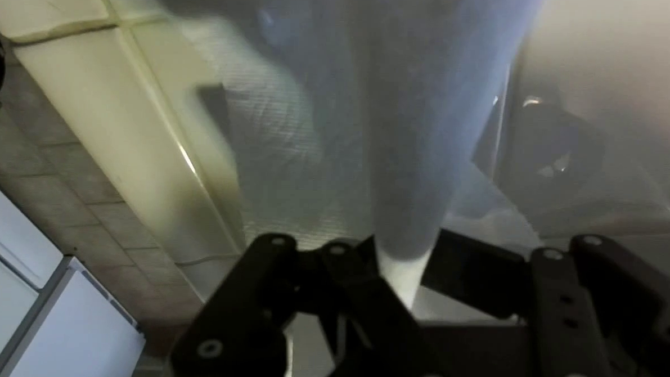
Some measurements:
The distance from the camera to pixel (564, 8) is 5.8 inches.
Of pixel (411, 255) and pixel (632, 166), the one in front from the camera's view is pixel (411, 255).
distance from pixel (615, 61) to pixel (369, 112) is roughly 3.8 inches
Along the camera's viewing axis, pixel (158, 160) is 8.4 inches out.
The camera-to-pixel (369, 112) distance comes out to 6.7 inches.
